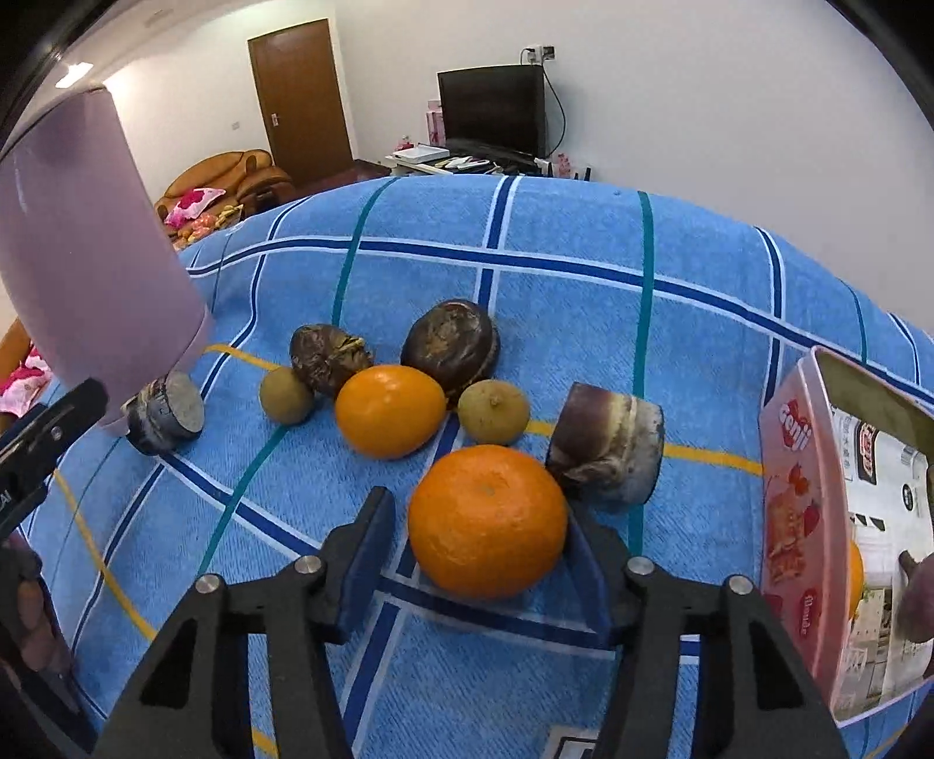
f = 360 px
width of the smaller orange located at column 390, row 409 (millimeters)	42
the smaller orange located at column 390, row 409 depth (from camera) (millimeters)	125
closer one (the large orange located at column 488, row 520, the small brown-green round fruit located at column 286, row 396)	large orange
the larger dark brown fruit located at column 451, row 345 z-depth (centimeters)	14.2
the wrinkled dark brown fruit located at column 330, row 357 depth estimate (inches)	5.6
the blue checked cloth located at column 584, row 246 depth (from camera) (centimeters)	15.8
